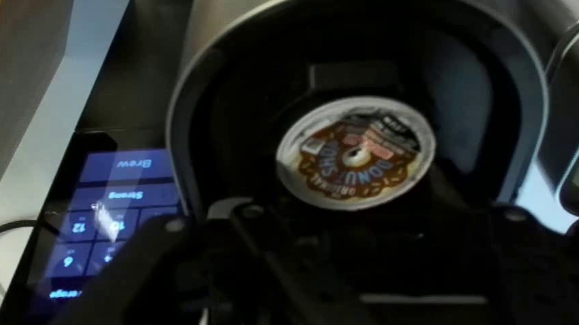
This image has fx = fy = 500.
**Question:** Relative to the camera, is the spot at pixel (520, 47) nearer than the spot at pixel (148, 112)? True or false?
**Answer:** true

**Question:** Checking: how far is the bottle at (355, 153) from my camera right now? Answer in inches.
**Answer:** about 6.3 in

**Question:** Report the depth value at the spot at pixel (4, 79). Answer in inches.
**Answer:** about 11.0 in

